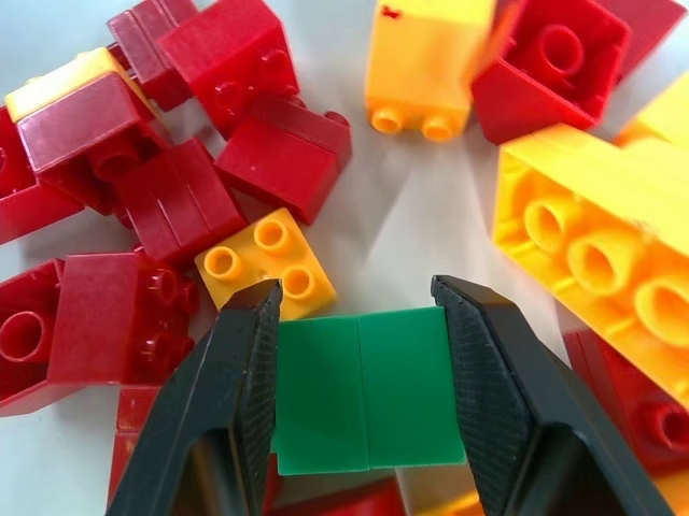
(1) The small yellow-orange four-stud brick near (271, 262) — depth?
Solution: The small yellow-orange four-stud brick near (271, 262) appears at a camera distance of 11.1 centimetres.
